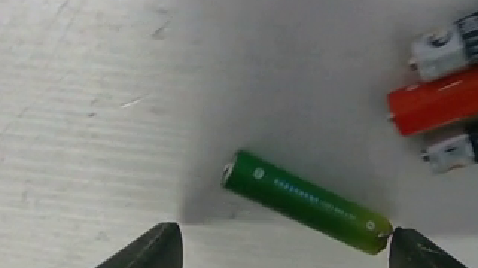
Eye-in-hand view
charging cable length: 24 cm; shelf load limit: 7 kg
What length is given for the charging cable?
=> 24 cm
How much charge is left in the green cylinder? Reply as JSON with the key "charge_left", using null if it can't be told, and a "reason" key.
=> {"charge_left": null, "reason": "The photo can't show how much charge is left."}
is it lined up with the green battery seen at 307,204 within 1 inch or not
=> Yes.
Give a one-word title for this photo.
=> Batteries
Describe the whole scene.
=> A green cylindrical battery lies at an angle on a pale surface, with the dark tips of a gripper at the bottom edge. More batteries, including a red one, are partly in view at the right edge. The surface on the left has a faint ridged pattern.
